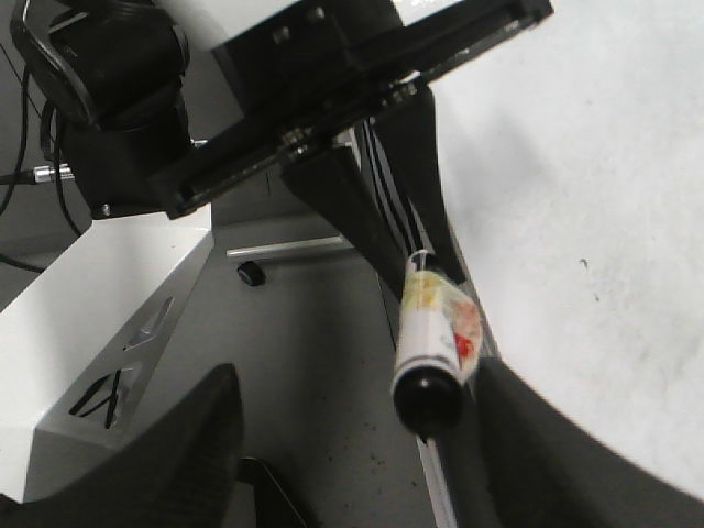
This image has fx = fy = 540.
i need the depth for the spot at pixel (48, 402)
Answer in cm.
Its depth is about 43.0 cm.
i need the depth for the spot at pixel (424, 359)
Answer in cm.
Depth: 12.3 cm.
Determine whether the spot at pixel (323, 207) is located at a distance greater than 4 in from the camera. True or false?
true
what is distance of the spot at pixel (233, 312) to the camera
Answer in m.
Somewhere near 1.349 m.
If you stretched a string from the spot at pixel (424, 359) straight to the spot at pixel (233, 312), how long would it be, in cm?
Looks like 127.4 cm.
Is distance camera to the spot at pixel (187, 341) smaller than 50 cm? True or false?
false
